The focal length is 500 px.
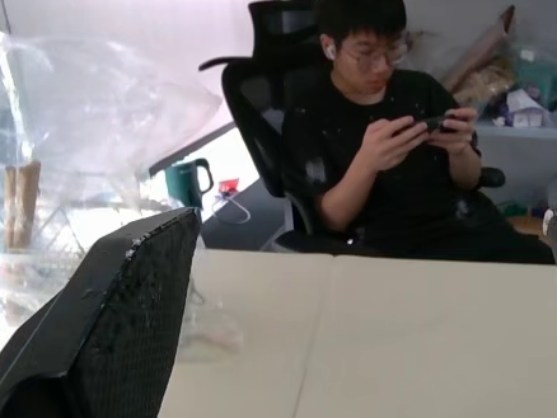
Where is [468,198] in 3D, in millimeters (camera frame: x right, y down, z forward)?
(442, -23, 1129)

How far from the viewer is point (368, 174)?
97.2 cm

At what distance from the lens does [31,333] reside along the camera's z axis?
0.07m

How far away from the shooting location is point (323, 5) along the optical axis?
1.00m

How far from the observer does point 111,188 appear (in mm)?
432

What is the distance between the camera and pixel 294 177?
1.11 m

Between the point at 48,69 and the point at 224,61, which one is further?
the point at 224,61

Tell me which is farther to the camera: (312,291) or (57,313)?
(312,291)

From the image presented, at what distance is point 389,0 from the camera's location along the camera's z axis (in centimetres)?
95.6

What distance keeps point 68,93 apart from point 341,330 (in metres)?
0.35

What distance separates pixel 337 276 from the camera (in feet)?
2.12

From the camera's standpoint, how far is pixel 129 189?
1.447ft

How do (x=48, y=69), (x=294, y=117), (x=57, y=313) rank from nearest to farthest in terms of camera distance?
(x=57, y=313), (x=48, y=69), (x=294, y=117)

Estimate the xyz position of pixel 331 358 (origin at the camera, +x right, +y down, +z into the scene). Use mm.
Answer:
(54, 152, 508)

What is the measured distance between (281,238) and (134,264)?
0.89 metres

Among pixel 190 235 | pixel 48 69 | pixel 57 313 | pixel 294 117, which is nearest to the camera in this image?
pixel 57 313

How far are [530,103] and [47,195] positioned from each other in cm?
137.6

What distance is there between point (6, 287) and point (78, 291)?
459 mm

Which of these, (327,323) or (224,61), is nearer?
(327,323)

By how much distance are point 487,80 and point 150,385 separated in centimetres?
155.5

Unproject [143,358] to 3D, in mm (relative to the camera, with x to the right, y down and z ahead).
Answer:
(-20, 23, 78)

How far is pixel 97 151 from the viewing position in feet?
1.45
